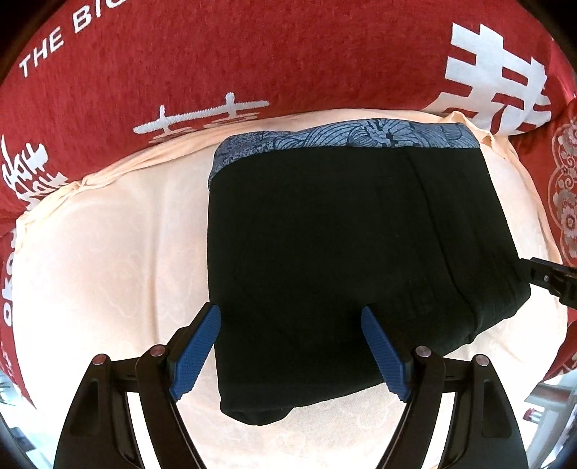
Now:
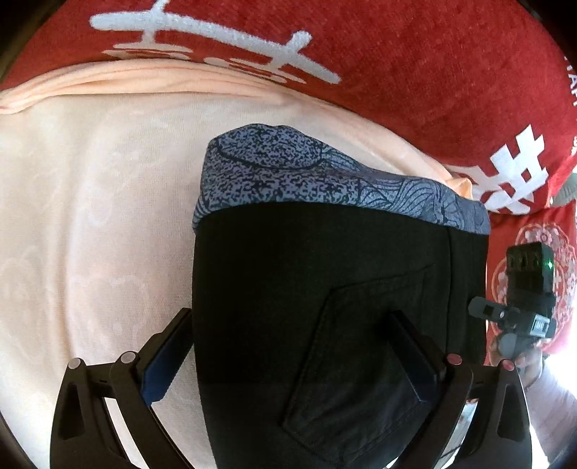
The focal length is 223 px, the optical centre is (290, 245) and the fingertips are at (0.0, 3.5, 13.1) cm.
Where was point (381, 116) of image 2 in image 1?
[322, 104]
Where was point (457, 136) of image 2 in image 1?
[393, 80]
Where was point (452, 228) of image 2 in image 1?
[408, 147]
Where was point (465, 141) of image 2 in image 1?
[405, 79]
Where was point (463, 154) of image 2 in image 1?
[416, 91]
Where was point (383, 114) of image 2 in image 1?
[321, 102]
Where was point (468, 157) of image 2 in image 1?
[425, 90]
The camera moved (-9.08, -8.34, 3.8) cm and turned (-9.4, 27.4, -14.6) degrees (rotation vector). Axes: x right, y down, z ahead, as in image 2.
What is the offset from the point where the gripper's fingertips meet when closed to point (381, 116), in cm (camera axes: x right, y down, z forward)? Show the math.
In image 1: (322, 104)
Lens distortion: large, but it has little effect on this depth
With the camera's turn undone = (322, 104) rotated by (9.4, -27.4, 14.6) degrees = (256, 46)
Shift in x = 256 - 381 = -125 px
Pixels from centre = 256 - 290 = -34 px
Depth = (focal length * move right - pixels from centre * move ahead) / shift = (223 * (-9.08) - (-34) * 3.8) / (-125) = (-2024.84 - (-129.2)) / (-125) = -1895.64 / (-125) = 15.2 cm
Right of the camera ≈ 7.5 cm
Down from the camera ≈ -10.7 cm
From the fingertips = (right, down, depth) - fingertips = (7.5, -10.7, 15.2) - (0.0, 3.5, 13.1) = (7.5, -14.2, 2.1) cm
Between the fingers? no
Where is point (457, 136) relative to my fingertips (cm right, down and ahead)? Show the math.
In image 1: (393, 80)
Lens distortion: too large to triangulate
Estimated depth ≈ 15.0 cm
Right of the camera ≈ 16.0 cm
Down from the camera ≈ -10.5 cm
From the fingertips = (right, down, depth) - fingertips = (16.0, -10.5, 15.0) - (0.0, 3.5, 13.1) = (16.0, -14.0, 1.9) cm
Between the fingers? no
